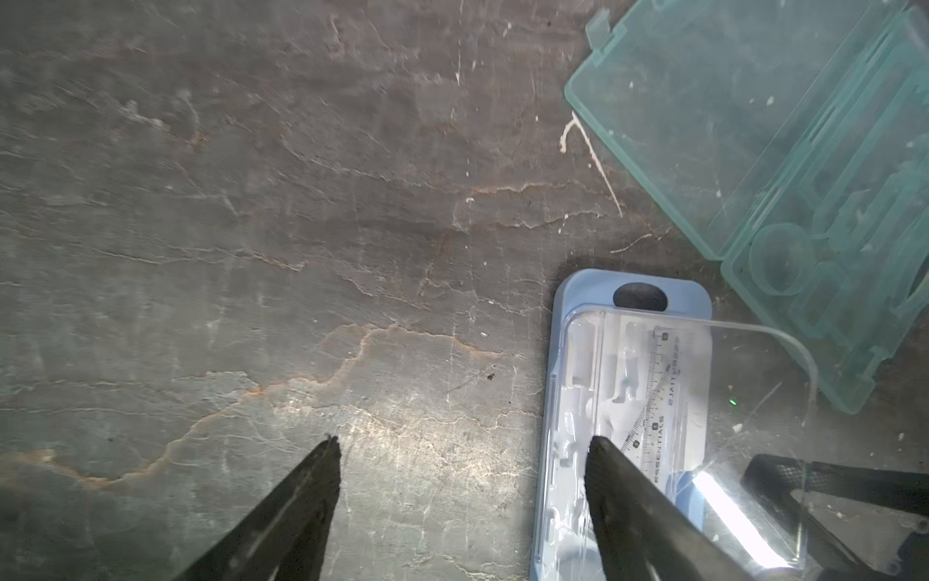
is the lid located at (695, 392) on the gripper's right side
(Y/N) Y
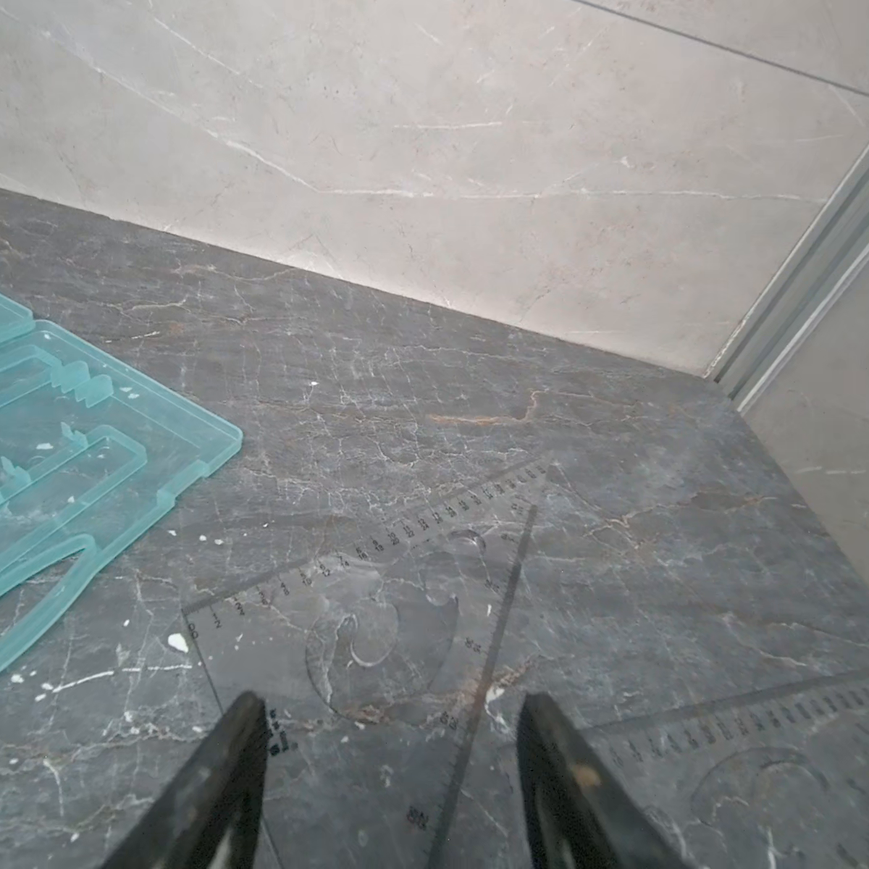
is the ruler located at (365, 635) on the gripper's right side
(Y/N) N
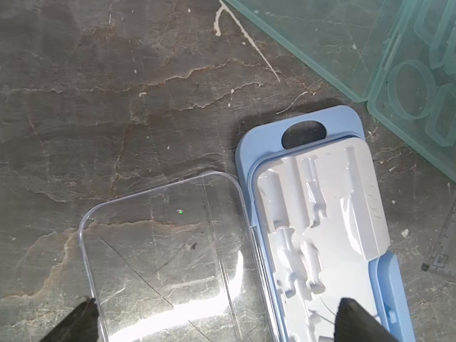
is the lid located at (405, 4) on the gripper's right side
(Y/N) Y
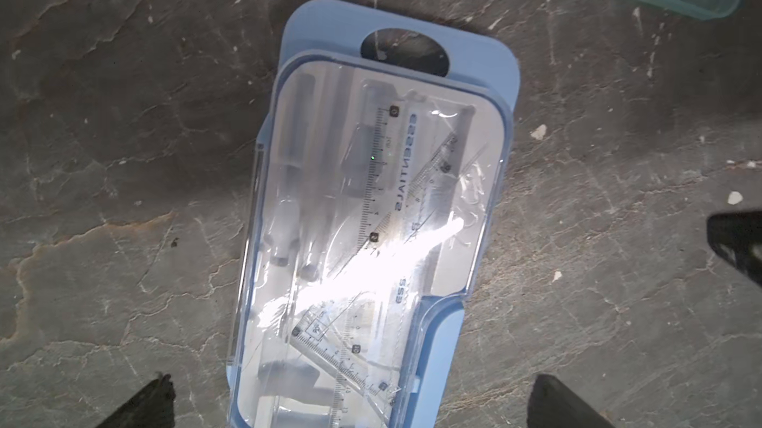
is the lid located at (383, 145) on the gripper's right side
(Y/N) Y
